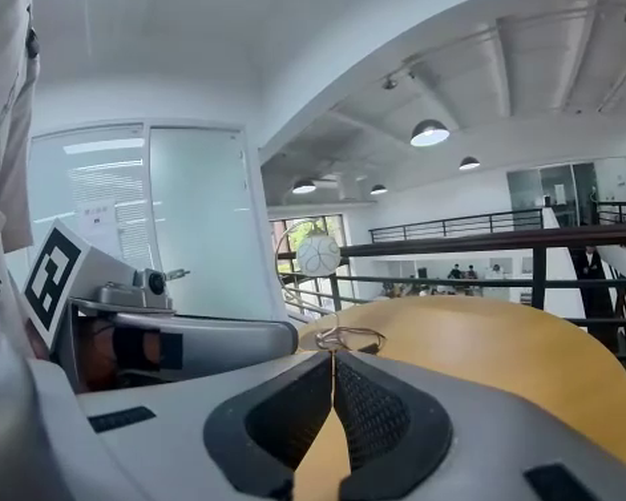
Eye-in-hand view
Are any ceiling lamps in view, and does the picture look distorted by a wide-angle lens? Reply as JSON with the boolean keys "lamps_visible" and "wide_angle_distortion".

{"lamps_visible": true, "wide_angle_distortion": true}

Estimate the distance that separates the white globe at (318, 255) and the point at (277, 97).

1.94 m

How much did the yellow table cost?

The photo can't tell me what the table cost.

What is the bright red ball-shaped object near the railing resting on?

The ball-shaped object is white, not red.

